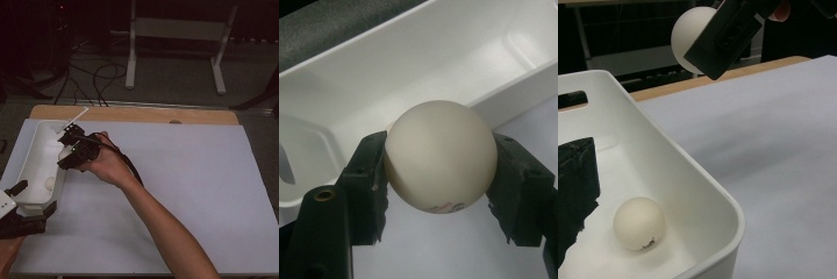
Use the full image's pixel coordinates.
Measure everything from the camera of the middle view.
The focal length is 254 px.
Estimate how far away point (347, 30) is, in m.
1.225
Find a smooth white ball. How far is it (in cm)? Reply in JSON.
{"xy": [441, 156], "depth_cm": 8.1}
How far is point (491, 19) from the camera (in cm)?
24.7
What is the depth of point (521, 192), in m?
0.072
